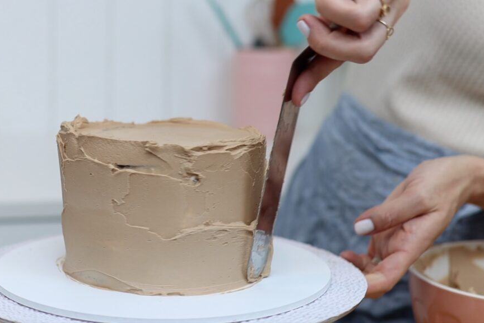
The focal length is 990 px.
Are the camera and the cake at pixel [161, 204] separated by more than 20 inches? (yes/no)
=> yes
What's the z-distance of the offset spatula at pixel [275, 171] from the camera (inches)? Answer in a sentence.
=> In camera coordinates, the offset spatula at pixel [275, 171] has a depth of 32.1 inches.
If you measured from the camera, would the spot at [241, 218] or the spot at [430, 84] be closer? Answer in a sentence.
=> Between the spot at [241, 218] and the spot at [430, 84], the one closer to the camera is the spot at [241, 218].
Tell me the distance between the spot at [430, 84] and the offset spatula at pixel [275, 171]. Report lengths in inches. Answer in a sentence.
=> The distance from the spot at [430, 84] to the offset spatula at pixel [275, 171] is 12.4 inches.
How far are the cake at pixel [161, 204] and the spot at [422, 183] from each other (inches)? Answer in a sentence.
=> The actual distance between the cake at pixel [161, 204] and the spot at [422, 183] is close to 10.1 inches.
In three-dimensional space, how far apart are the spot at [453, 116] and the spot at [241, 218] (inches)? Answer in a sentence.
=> distance from the spot at [453, 116] to the spot at [241, 218] is roughly 13.9 inches
